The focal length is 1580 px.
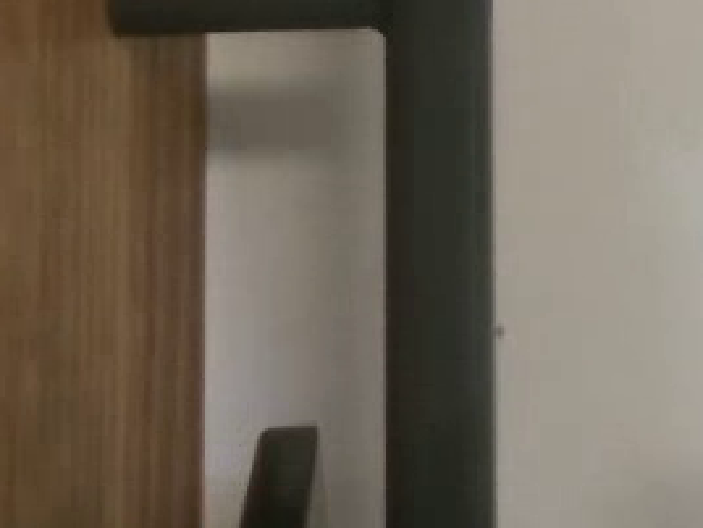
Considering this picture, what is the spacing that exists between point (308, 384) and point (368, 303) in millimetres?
18

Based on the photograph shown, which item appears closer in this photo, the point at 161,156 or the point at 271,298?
the point at 161,156

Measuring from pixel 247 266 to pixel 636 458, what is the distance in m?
0.076

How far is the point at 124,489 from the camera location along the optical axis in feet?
0.781

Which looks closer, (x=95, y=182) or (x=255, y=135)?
(x=95, y=182)

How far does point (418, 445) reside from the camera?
0.689ft

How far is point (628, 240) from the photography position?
0.908 feet

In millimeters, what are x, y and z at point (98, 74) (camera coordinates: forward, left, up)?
(224, 36, 27)

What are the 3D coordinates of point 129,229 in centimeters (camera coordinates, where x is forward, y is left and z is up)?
(23.9, 3.3, 0.5)

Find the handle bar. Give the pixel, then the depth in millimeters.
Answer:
[439, 219], 212 millimeters

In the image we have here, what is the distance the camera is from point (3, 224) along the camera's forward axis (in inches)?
7.36

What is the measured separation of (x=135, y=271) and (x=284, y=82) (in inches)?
2.38

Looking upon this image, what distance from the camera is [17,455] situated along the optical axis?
0.633 feet

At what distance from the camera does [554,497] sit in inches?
10.88

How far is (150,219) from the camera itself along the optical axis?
25.1cm

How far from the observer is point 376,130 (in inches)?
11.22

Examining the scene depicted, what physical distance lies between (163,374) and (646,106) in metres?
0.096

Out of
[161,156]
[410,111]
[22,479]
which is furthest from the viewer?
[161,156]
